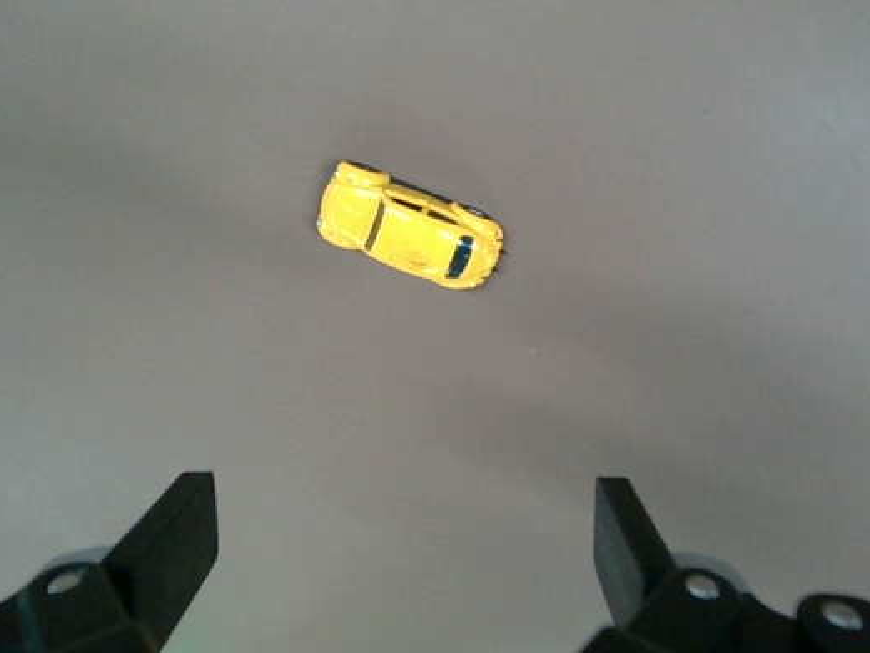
A ruler laid along the yellow beetle car would read about 106 mm.
The yellow beetle car appears at a camera distance of 353 mm.
